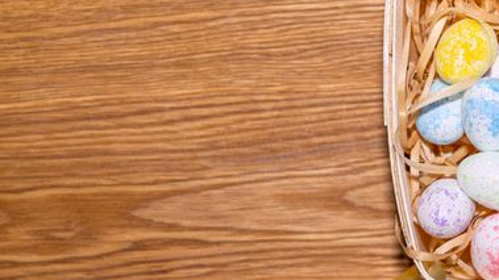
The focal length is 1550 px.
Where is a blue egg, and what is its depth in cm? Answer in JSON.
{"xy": [490, 115], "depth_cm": 61.4}
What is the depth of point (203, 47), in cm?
71.2
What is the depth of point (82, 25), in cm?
71.9
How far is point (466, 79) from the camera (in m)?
0.626
